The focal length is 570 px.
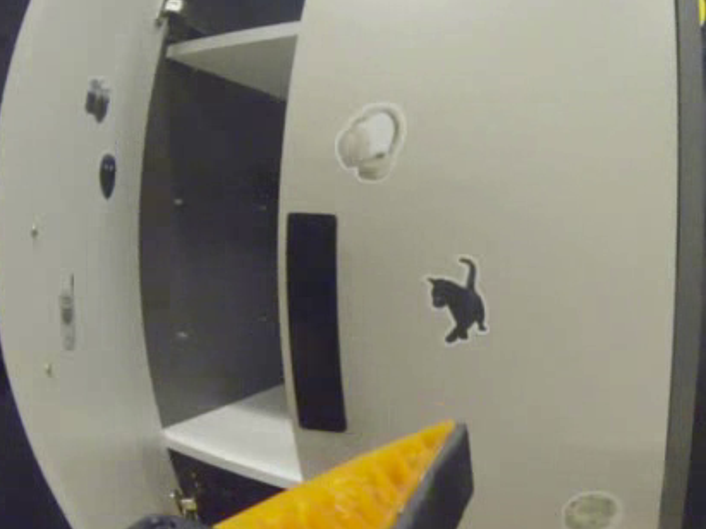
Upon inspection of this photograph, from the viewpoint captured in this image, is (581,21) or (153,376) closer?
(581,21)

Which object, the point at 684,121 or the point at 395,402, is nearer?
the point at 684,121

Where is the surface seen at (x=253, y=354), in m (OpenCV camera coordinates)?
(-0.139, 0.132, 0.713)

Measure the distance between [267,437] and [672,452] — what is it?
0.413 meters

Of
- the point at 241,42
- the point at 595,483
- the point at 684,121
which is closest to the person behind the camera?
the point at 684,121

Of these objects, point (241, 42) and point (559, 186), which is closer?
point (559, 186)

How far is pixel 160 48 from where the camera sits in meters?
0.528

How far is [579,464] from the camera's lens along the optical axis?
332 mm

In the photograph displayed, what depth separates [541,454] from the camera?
13.46 inches

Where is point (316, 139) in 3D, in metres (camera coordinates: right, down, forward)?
(-0.030, -0.098, 0.387)

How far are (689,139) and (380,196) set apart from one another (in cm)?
21.0

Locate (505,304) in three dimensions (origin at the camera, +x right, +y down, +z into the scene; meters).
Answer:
(0.098, 0.030, 0.342)

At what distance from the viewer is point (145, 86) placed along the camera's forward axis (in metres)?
0.520

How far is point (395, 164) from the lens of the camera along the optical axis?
1.197 feet

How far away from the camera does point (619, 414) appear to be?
31.8cm

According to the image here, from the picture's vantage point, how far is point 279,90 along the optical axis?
0.684 meters

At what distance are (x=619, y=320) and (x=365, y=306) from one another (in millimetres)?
172

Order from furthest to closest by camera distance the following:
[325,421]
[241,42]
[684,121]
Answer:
[241,42] > [325,421] > [684,121]

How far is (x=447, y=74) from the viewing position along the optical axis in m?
0.347

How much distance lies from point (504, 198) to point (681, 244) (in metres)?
0.120

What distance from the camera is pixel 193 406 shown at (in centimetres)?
61.2

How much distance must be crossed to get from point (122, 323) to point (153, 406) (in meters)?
0.106

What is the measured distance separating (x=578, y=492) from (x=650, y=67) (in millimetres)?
338
